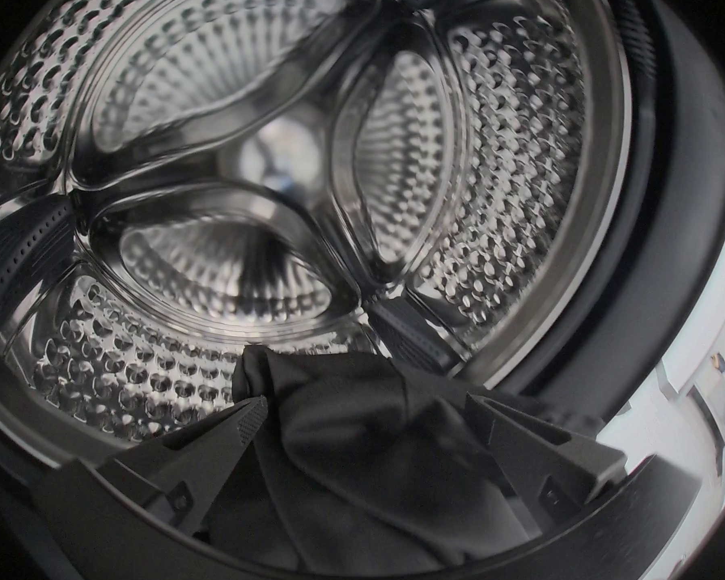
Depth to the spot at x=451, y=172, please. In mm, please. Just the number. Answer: 277
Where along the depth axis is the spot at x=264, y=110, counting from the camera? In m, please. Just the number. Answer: 0.137
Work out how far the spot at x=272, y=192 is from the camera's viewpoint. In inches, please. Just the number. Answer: 7.4
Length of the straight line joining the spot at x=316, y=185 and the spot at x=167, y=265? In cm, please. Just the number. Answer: 19.6
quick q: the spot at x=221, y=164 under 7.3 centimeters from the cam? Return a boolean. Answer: false
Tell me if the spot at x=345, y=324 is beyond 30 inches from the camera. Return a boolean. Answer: false
